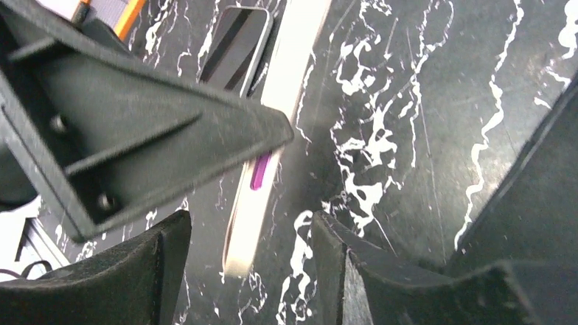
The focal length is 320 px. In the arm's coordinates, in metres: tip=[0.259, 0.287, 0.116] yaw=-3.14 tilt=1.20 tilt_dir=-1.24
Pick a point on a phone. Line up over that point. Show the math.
Phone: at (242, 31)
Spot straight below the gripper: (249, 217)
Error right in the image ~ -0.091 m
Error up in the image ~ 0.194 m
Image right, in the arm's axes = (cos(yaw), sin(yaw)) = (cos(-3.14), sin(-3.14)) = (-1.000, -0.002)
Image up, in the arm's axes = (-sin(yaw), cos(yaw)) = (0.002, -1.000)
Move = error right * image right + error up * image up = -0.091 * (-1.000, -0.002) + 0.194 * (0.002, -1.000) = (0.091, -0.194) m
Goal = tip + move = (0.259, 0.287) + (0.091, -0.194) = (0.350, 0.093) m
Distance to move = sqrt(0.091**2 + (-0.194)**2) = 0.214 m
Lined up before the move (within 0.02 m)? 0.214 >= 0.02, so no
